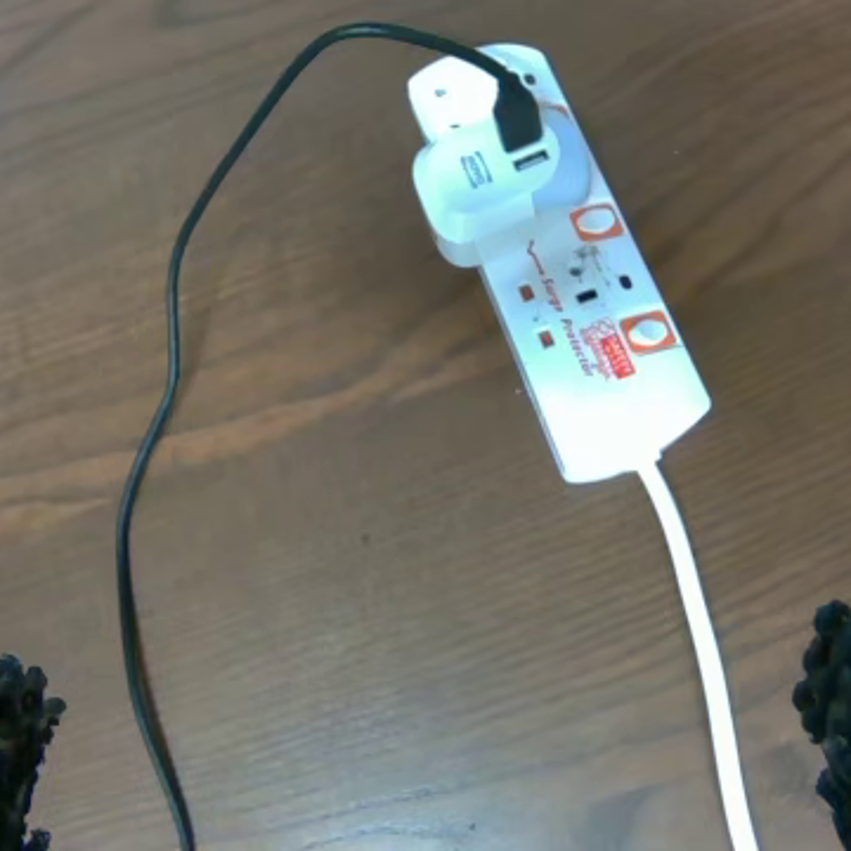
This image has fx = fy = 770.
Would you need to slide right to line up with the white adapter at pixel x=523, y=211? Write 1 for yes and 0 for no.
1
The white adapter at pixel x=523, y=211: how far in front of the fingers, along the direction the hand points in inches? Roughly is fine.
9 in.
